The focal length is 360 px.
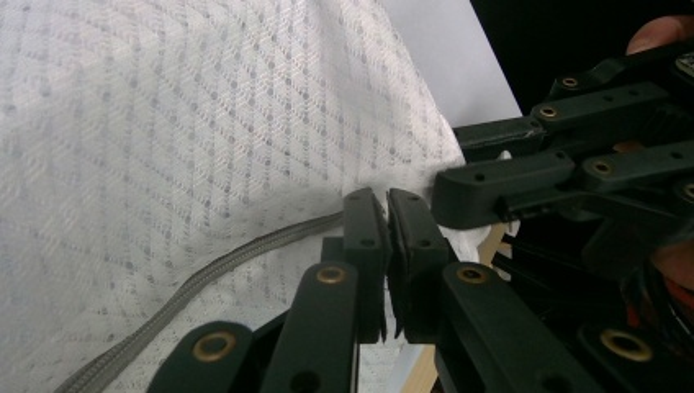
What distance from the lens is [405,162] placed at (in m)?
0.14

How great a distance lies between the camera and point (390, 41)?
13.4 cm

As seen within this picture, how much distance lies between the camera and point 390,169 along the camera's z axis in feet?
0.47

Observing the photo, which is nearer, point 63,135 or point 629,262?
point 63,135

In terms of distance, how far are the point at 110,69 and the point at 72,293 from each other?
0.229ft

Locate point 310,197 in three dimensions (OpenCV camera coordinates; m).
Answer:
(-0.015, 0.000, 0.138)

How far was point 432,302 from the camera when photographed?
78mm

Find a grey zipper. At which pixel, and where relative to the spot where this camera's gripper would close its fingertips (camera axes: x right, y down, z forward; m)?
(203, 277), offset (-0.052, 0.017, -0.008)

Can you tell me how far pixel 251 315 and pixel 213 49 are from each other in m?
0.09

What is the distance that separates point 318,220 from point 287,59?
6.4cm

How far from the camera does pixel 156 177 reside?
0.12m

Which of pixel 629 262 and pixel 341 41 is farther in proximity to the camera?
pixel 629 262

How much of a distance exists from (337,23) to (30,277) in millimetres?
128

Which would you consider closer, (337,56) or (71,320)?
(71,320)

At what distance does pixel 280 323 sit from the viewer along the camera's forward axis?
69 millimetres

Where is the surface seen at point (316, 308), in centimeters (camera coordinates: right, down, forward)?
(-0.5, 1.9, 6.2)

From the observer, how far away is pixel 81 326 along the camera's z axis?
0.308ft

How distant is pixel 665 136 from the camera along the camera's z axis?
6.09 inches
